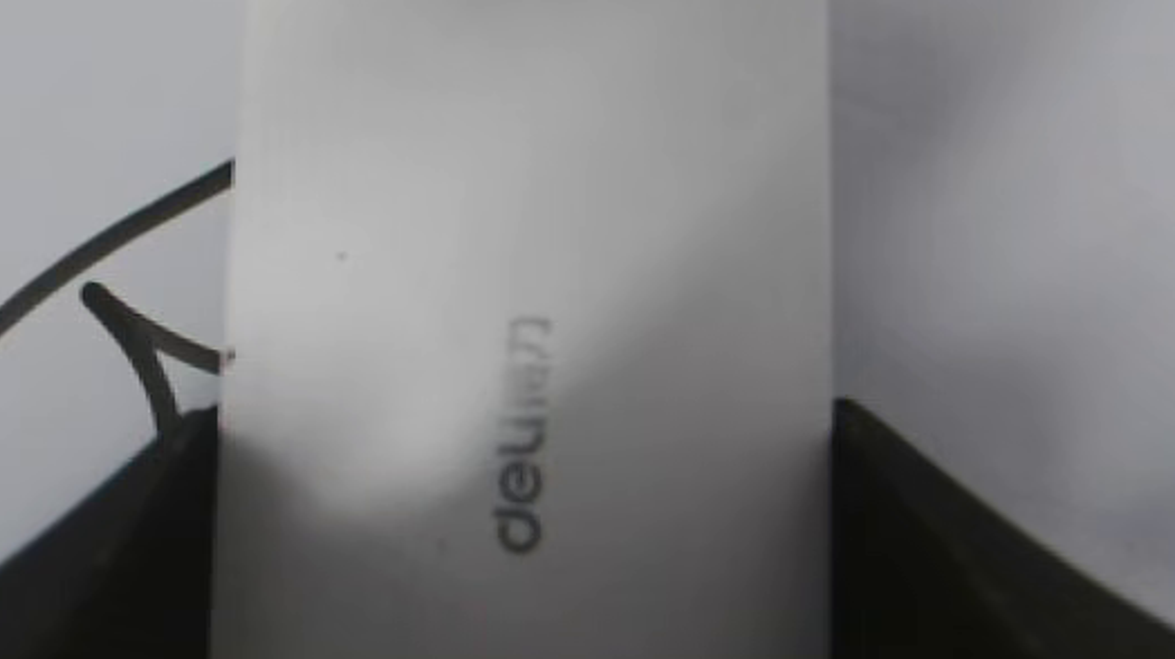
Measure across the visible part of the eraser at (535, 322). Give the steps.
Physical size ≈ 5.8 cm
Edge pixels: (228, 320), (831, 325)
Size in the image = √((831 - 228)² + (325 - 320)²) = 603 px
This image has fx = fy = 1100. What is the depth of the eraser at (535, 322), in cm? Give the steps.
Depth = focal length · physical size / size in the image = 1100 · 5.8 / 603 = 10.6 cm
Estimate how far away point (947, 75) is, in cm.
16.4
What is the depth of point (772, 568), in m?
0.102
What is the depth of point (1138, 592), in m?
0.155
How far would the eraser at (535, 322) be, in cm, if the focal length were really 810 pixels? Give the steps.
Depth = focal length · physical size / size in the image = 810 · 5.8 / 603 = 7.8 cm
